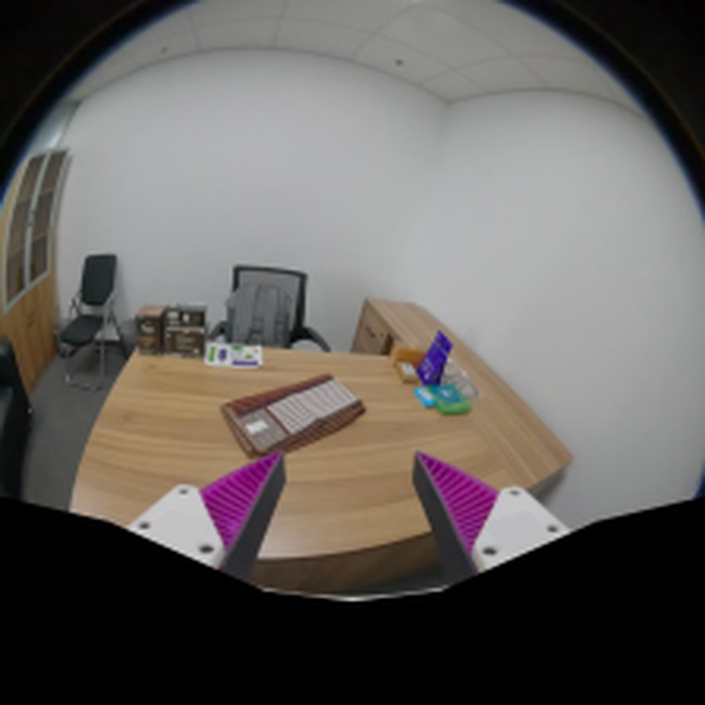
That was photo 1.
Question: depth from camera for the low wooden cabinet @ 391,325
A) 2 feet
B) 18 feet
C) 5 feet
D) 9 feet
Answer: C) 5 feet

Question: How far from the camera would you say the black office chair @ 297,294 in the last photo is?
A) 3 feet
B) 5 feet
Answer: B) 5 feet

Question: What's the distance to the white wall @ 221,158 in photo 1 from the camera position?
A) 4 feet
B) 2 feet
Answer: A) 4 feet

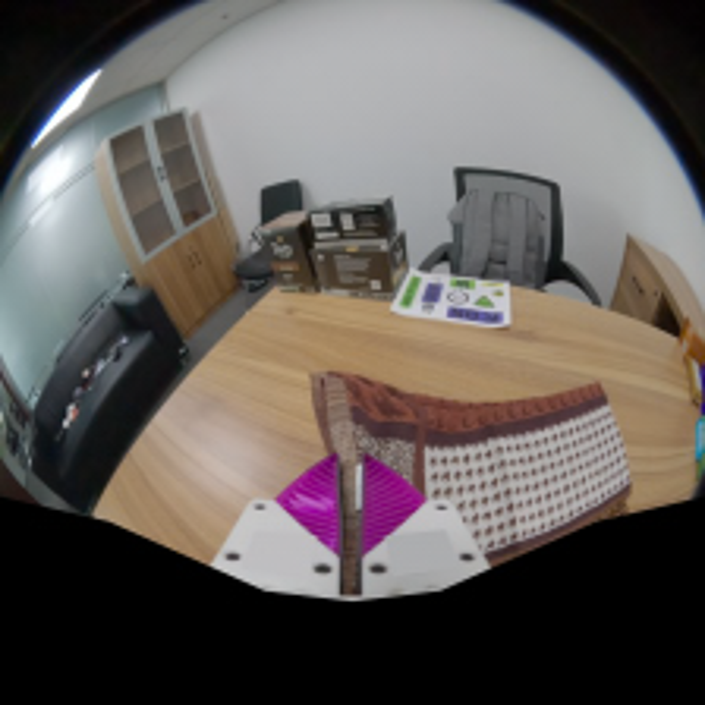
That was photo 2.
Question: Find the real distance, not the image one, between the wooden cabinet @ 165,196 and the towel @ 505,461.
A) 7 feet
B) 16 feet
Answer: A) 7 feet

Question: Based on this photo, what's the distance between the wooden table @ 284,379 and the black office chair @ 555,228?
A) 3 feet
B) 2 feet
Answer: A) 3 feet

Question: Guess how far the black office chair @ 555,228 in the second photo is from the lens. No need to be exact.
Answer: 2 feet

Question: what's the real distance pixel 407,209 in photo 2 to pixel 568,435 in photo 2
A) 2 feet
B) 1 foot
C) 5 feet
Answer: C) 5 feet

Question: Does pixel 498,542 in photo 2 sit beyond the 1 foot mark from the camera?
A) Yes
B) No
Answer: B) No

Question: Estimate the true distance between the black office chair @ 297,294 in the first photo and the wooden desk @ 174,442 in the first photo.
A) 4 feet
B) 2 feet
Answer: A) 4 feet

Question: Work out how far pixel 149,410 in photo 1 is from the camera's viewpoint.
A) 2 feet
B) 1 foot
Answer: A) 2 feet

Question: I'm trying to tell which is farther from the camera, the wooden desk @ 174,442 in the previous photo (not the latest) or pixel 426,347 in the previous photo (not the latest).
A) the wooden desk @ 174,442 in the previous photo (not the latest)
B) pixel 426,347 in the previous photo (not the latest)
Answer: B) pixel 426,347 in the previous photo (not the latest)

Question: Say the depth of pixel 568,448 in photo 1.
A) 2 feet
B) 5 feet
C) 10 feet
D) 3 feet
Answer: D) 3 feet

